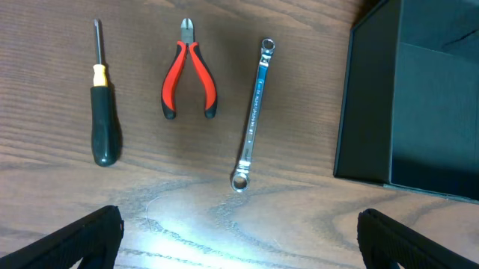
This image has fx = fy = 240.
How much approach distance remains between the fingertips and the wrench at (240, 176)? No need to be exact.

13 centimetres

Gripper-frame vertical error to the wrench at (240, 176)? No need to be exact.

8 centimetres down

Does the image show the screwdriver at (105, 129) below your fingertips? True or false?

false

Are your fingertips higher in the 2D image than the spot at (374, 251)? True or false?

true

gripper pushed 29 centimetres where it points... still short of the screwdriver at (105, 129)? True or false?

false

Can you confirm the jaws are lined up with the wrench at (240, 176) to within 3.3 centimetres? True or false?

false

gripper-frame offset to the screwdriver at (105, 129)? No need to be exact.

12 centimetres to the left, then 2 centimetres down, then 13 centimetres forward

